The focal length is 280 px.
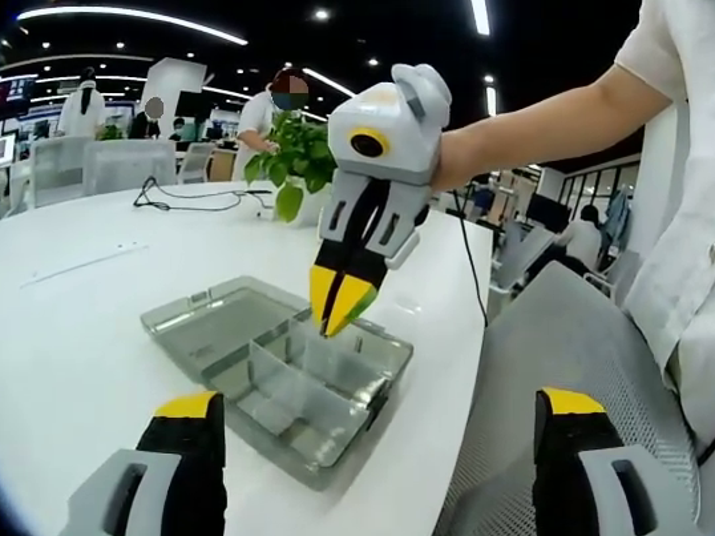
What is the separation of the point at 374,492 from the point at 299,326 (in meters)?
0.159

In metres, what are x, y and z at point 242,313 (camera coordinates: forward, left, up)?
(0.288, 0.127, -0.049)

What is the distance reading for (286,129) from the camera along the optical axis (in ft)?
2.185

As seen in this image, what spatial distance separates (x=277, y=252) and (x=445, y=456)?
0.455m

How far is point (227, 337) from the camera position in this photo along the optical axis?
0.242 m

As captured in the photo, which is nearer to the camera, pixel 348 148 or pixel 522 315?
pixel 348 148

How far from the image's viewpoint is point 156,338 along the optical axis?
201mm

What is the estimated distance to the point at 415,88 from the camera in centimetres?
15.2

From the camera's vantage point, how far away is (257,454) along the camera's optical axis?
0.163m

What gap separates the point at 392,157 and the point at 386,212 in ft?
0.138

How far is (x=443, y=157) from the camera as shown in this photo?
0.218 meters

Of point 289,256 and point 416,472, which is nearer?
point 416,472

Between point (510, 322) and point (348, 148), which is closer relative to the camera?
point (348, 148)

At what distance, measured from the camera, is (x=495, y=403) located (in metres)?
0.244

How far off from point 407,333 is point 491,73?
4.448 metres

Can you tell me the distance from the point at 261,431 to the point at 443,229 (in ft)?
3.875

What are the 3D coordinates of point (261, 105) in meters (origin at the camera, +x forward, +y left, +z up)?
(1.266, 0.533, 0.871)

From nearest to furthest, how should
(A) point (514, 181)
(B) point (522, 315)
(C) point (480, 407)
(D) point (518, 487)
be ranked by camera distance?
(D) point (518, 487), (C) point (480, 407), (B) point (522, 315), (A) point (514, 181)

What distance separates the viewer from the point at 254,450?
165 millimetres

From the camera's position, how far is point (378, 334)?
0.901 ft

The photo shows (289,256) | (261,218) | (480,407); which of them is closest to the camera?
(480,407)

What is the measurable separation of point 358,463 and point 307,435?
4.5cm

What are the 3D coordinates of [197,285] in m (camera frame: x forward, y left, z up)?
(0.352, 0.229, -0.023)
